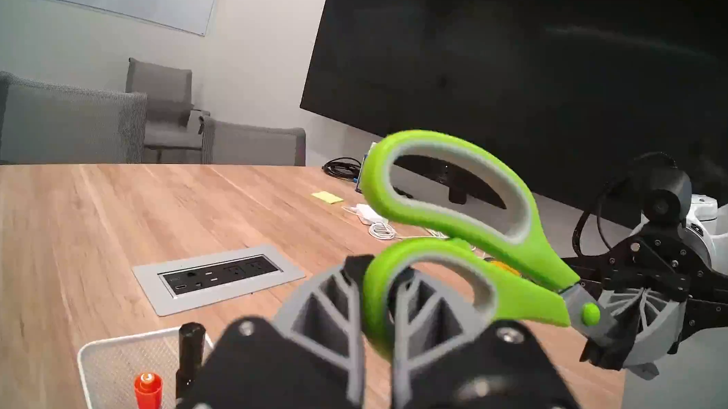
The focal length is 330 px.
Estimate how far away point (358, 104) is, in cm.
133.1
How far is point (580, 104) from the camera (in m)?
0.87
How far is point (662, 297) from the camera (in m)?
0.17
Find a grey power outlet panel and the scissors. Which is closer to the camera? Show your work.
Grey power outlet panel: pixel (218, 278), depth ≈ 49.1 cm
Scissors: pixel (540, 245), depth ≈ 12.8 cm
Compare the depths: 12.8 < 49.1
Closer: scissors
